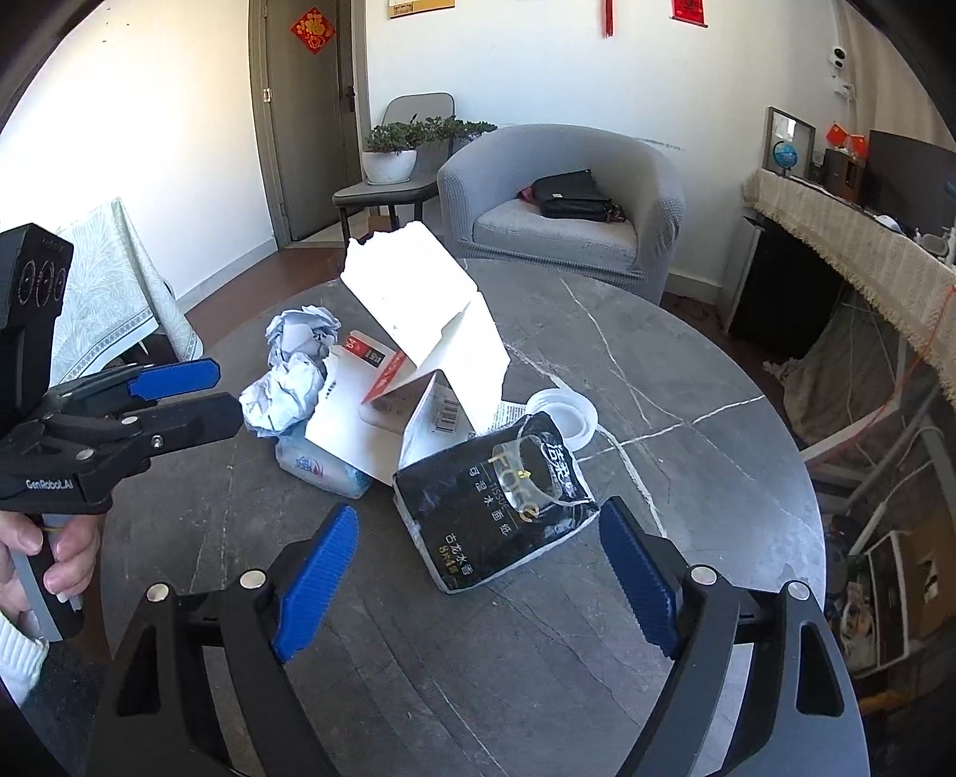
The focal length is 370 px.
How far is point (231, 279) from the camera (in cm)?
176.4
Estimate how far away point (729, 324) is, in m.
1.187
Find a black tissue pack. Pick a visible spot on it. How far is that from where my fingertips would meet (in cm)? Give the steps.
Where the fingertips would meet: pixel (480, 504), depth: about 12.9 cm
Black tissue pack: pixel (496, 502), depth: about 13.5 cm
Forward = object depth - fingertip depth = 13.5 - 12.9 = 0.6 cm
Right of the fingertips: about 0.6 cm
Down from the fingertips: about 0.1 cm
Straight-line distance = sqrt(forward^2 + right^2 + down^2) = sqrt(0.6^2 + 0.6^2 + 0.1^2) = 0.9 cm
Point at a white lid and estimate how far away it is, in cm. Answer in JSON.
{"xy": [567, 415], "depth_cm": 20.1}
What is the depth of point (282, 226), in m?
1.969
